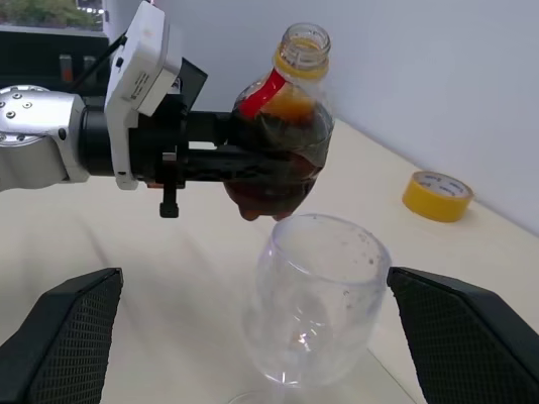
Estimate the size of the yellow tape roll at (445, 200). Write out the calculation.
Real span ≈ 8.4 cm
Edge pixels: (409, 184), (465, 209)
Span in pixels = √((465 - 409)² + (209 - 184)²) = 61 px
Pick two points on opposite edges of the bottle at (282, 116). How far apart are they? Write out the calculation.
Real span ≈ 12.3 cm
Edge pixels: (274, 216), (290, 26)
Span in pixels = √((290 - 274)² + (216 - 26)²) = 191 px
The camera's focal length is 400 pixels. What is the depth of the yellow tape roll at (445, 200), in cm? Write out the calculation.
Distance = focal length · real span / span in pixels = 400 · 8.4 / 61 = 55.1 cm
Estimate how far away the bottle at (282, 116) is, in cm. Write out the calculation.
Distance = focal length · real span / span in pixels = 400 · 12.3 / 191 = 25.8 cm
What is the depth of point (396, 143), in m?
0.760
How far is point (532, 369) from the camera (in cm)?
6.0
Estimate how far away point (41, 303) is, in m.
0.075
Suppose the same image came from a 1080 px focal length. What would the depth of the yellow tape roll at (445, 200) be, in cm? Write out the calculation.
Distance = focal length · real span / span in pixels = 1080 · 8.4 / 61 = 148.7 cm
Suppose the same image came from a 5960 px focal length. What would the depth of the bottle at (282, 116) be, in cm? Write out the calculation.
Distance = focal length · real span / span in pixels = 5960 · 12.3 / 191 = 383.8 cm
